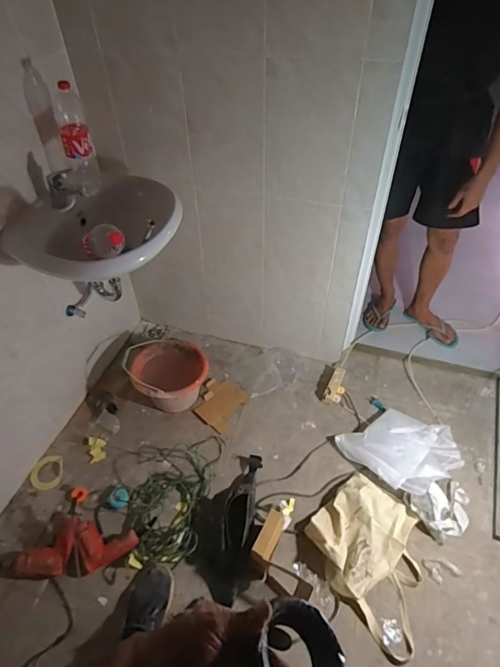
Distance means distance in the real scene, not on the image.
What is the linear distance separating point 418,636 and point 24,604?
1.12 m

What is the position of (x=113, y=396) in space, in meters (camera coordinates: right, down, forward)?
(-0.556, 0.255, 1.680)

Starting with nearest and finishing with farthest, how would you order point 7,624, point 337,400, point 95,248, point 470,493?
point 95,248
point 7,624
point 470,493
point 337,400

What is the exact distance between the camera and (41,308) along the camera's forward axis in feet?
4.44

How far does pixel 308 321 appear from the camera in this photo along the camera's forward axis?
168.0cm

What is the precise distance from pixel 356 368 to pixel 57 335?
1190mm

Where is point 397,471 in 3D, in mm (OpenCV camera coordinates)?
(475, 445, 1397)

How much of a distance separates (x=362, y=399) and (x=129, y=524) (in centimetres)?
96.1

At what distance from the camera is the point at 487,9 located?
1073mm

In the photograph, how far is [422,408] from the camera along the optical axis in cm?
164.3

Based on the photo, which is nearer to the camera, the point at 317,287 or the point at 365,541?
the point at 365,541

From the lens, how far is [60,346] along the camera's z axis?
4.898 ft

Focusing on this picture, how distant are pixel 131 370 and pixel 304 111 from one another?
106.8 centimetres

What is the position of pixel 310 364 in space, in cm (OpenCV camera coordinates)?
(25.5, 12.9, 180.3)

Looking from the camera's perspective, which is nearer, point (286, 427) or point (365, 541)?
point (365, 541)

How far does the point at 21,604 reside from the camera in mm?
1235

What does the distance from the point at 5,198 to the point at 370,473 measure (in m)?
1.43

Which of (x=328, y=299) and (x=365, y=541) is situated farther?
(x=328, y=299)

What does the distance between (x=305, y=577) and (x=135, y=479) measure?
24.74 inches

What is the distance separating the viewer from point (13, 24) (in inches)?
40.65

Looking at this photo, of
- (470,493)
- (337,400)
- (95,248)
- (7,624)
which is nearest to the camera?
(95,248)

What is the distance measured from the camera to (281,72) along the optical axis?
3.519 ft

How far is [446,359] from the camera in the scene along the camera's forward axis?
1.75 metres
